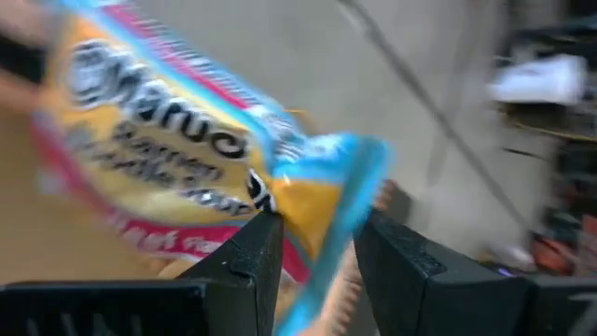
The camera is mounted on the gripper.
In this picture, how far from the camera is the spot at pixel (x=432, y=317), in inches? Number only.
2.4
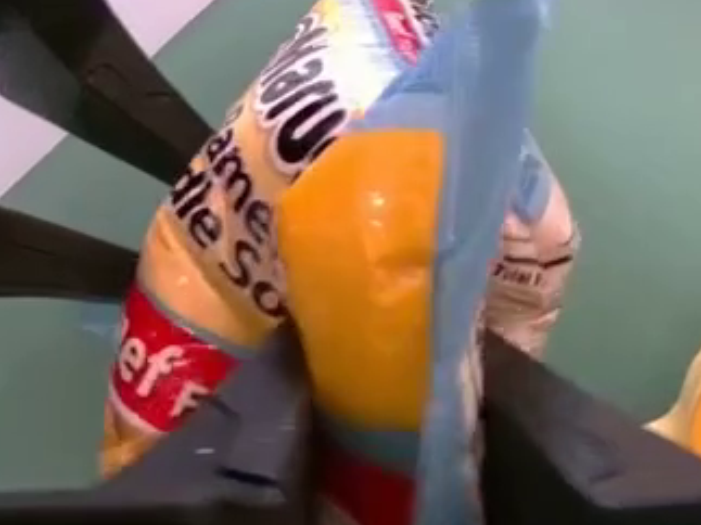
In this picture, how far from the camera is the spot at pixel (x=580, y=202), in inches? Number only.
6.1
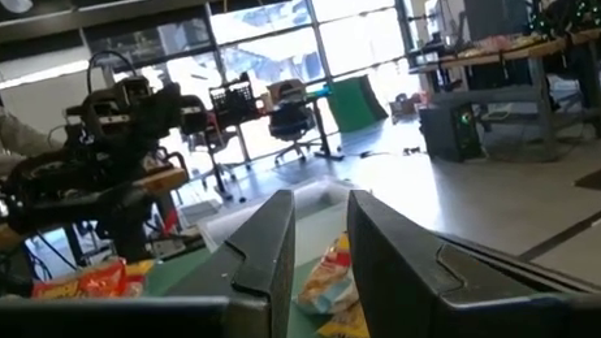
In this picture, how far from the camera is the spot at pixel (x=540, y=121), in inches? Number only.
124.7
